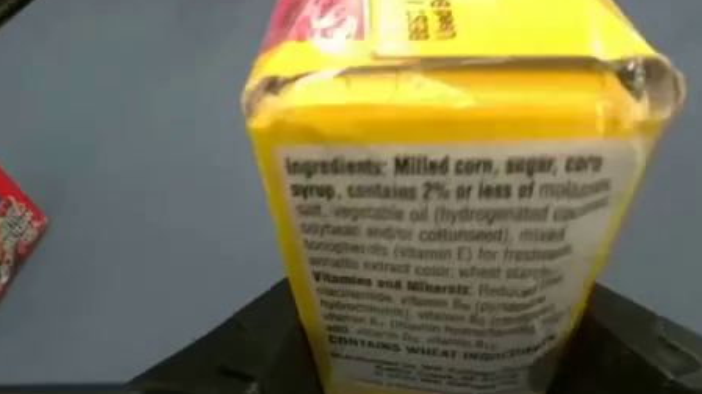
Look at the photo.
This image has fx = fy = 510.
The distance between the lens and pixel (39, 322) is 19 cm.
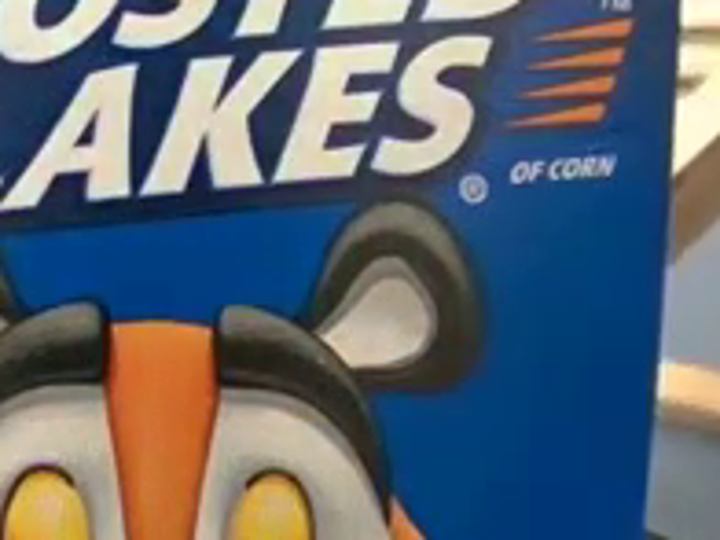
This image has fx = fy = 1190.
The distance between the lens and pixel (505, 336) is 8 cm.
